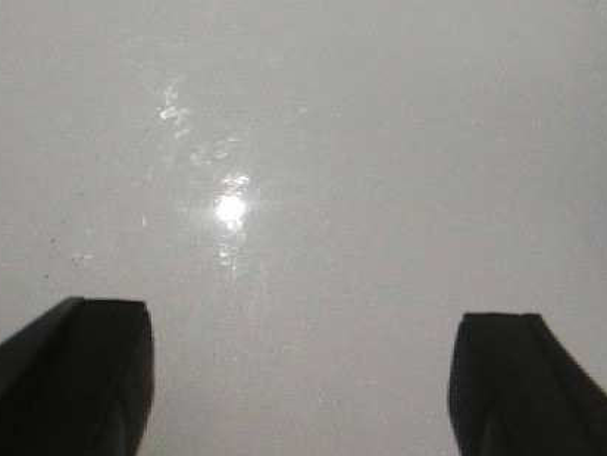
What's the camera depth reading for the surface at (191, 139)? Depth: 16.0 inches.
Give the depth of the surface at (53, 318) relative to the camera. 4.1 inches or so.
Depth of the surface at (593, 2) from the viewer? Estimated at 17.3 inches.
need distance the surface at (332, 299) to the surface at (191, 139) Straight line: 5.0 inches.
